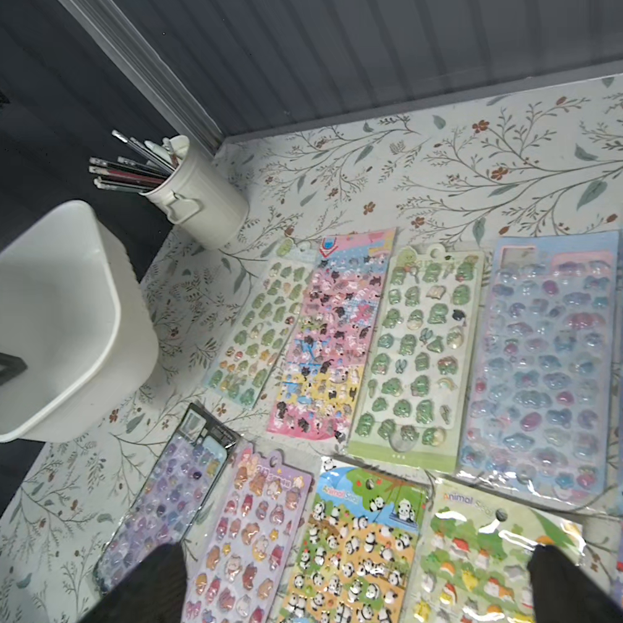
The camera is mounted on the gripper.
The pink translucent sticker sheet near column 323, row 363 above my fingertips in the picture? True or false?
True.
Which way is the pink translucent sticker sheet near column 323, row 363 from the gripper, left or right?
left
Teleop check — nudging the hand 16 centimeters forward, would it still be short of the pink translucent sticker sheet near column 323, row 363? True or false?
True.
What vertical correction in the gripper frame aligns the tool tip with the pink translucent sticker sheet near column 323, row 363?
Down 12.2 centimeters.
